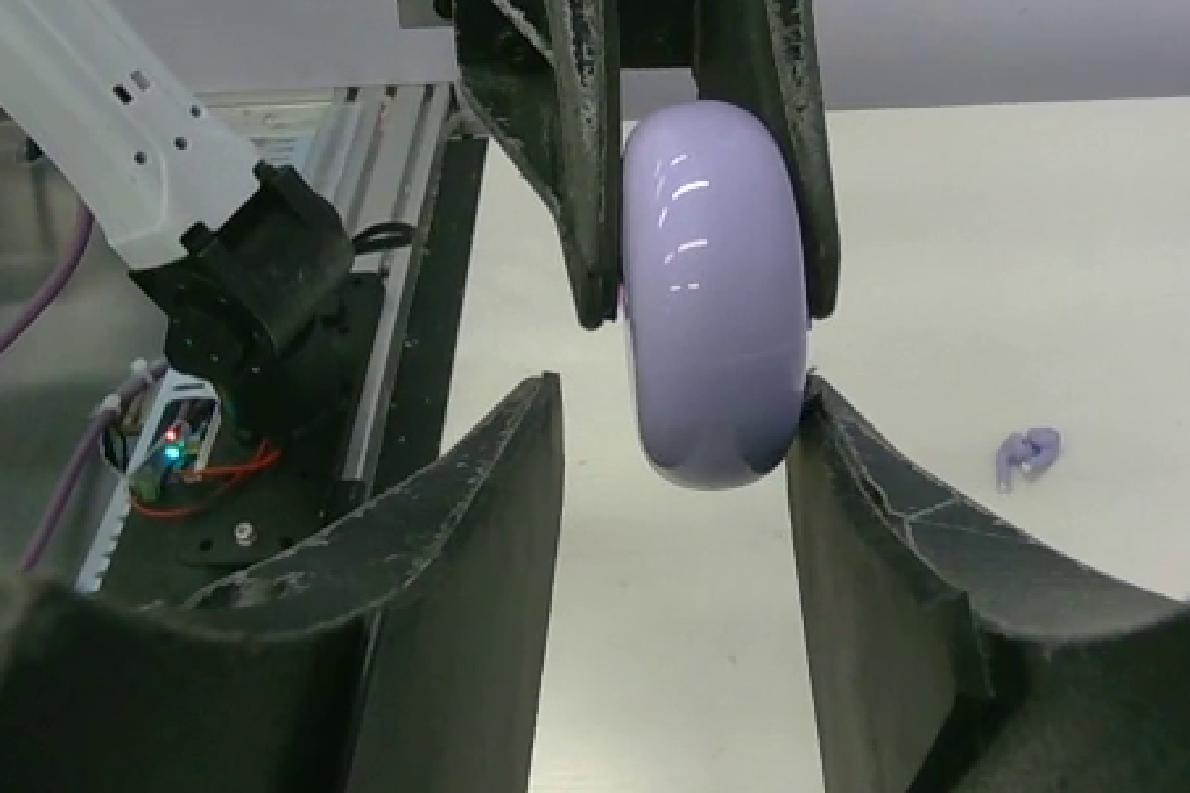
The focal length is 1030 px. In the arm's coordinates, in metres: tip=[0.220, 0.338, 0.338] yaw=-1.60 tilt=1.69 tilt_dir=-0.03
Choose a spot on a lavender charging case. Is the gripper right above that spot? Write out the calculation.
Lavender charging case: pixel (715, 256)
Spot straight below the gripper: (675, 394)
Gap right in the picture ≈ 0.004 m
Gap up in the picture ≈ -0.015 m (as if seen from straight overhead; perspective puts the point's pixel above the landing spot)
Picture right, in the arm's axes = (cos(yaw), sin(yaw)) = (cos(-1.60), sin(-1.60)) = (-0.029, -1.000)
Picture up, in the arm's axes = (-sin(yaw), cos(yaw)) = (1.000, -0.029)
Move = gap right * picture right + gap up * picture up = 0.004 * (-0.029, -1.000) + (-0.015) * (1.000, -0.029) = (-0.015, -0.004) m
Target = tip + move = (0.220, 0.338) + (-0.015, -0.004) = (0.205, 0.334) m
Distance to move = sqrt((-0.015)^2 + (-0.004)^2) = 0.016 m
Lined up (within 0.02 m)? 0.016 < 0.02, so yes
